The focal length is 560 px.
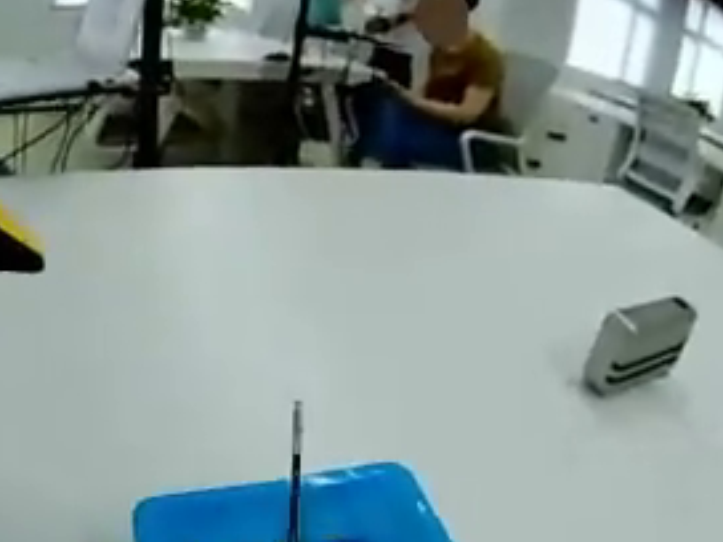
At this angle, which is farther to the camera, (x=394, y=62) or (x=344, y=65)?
(x=394, y=62)

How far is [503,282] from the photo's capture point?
0.566m

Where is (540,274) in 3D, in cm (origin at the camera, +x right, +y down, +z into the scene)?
(20.0, 0.4, 60.5)

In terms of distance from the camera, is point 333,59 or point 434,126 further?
point 333,59

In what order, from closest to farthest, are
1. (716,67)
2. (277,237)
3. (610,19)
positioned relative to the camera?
1. (277,237)
2. (610,19)
3. (716,67)

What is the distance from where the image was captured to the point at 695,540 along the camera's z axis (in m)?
0.285

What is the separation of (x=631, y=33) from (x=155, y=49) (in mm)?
5366

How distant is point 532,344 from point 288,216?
0.302 meters

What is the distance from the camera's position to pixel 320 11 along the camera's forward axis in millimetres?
1787

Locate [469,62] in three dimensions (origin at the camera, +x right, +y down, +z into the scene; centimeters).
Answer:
(41.0, -76.0, 194.3)

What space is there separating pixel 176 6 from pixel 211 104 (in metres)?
0.644

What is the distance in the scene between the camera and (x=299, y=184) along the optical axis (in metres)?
0.730

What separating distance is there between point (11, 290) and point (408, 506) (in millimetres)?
356

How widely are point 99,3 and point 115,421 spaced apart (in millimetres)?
771

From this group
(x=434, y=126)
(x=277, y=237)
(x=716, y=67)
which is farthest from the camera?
(x=716, y=67)

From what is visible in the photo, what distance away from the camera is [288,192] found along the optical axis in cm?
69.0

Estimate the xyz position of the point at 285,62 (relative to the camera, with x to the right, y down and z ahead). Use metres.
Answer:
(-0.272, -0.794, 2.019)

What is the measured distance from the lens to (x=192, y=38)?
8.779 ft

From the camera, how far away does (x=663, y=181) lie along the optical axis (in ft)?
8.084

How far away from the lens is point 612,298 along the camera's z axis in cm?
58.7

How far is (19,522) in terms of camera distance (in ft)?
0.716

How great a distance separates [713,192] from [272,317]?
266.8 centimetres

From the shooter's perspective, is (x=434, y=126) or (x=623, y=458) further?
(x=434, y=126)
